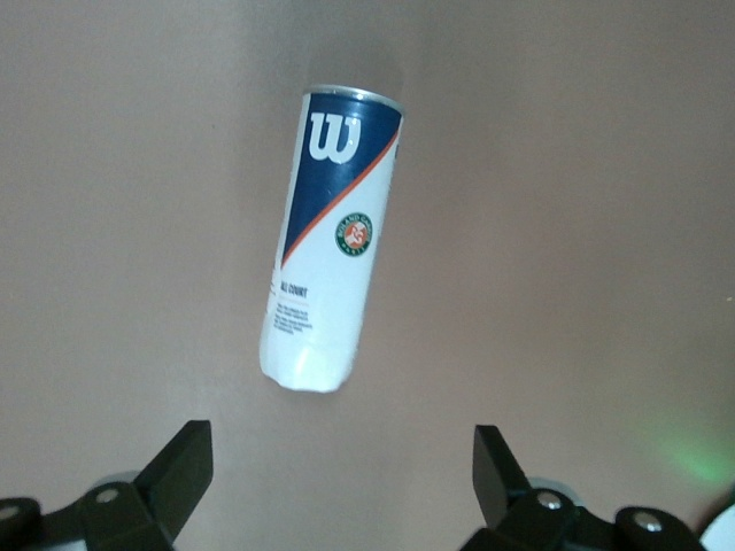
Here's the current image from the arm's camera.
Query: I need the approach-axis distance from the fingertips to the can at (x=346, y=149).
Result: Around 14.1 centimetres to go.
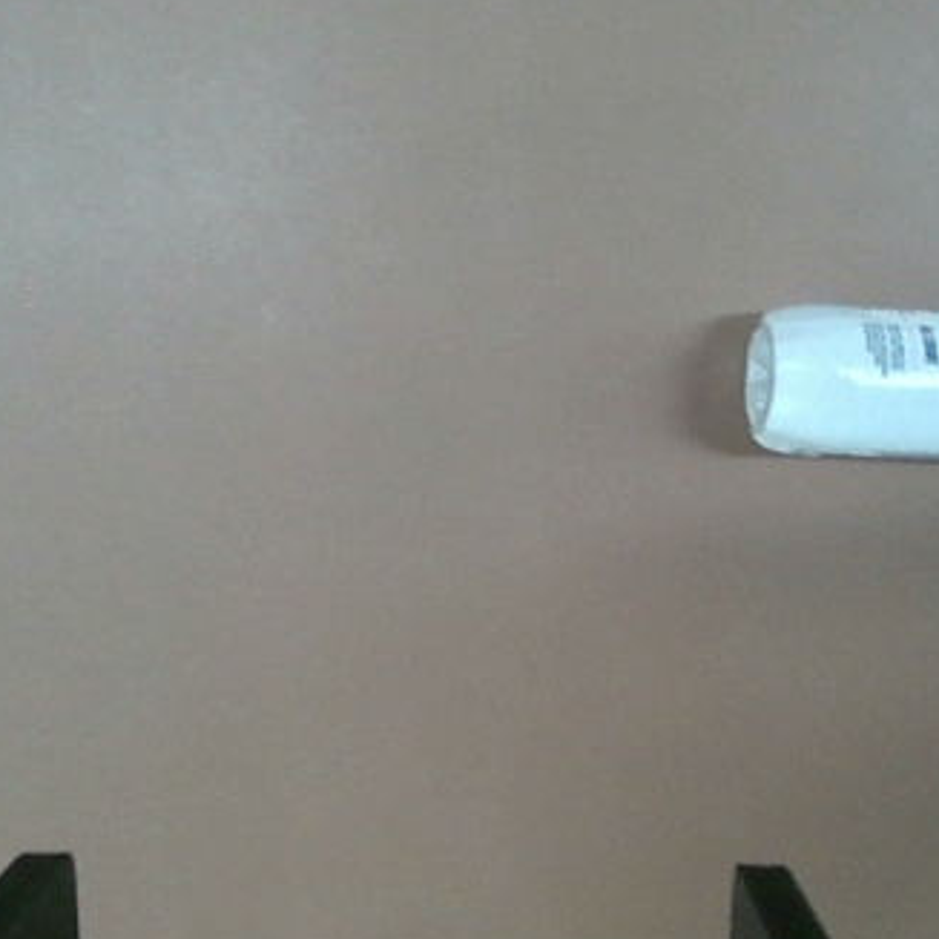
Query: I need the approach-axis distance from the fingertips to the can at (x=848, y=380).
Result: Around 37.8 centimetres to go.
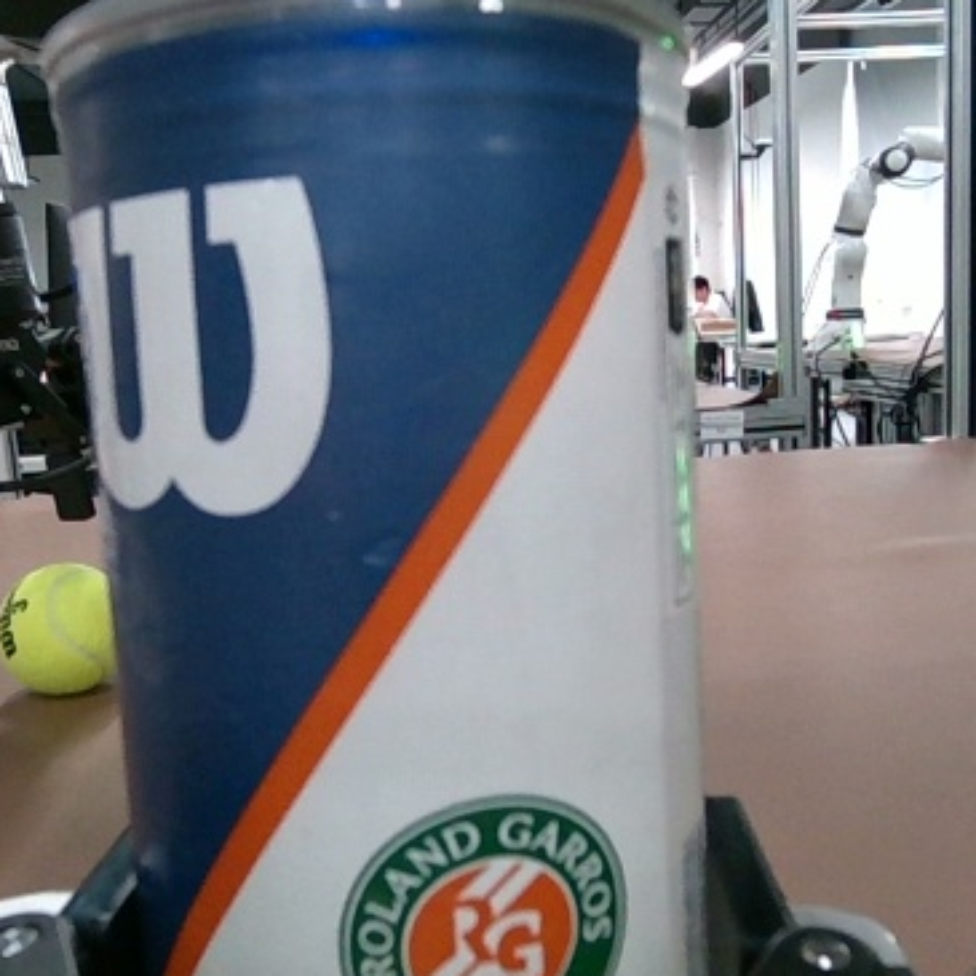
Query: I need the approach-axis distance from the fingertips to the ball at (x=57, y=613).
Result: Around 36.0 centimetres to go.
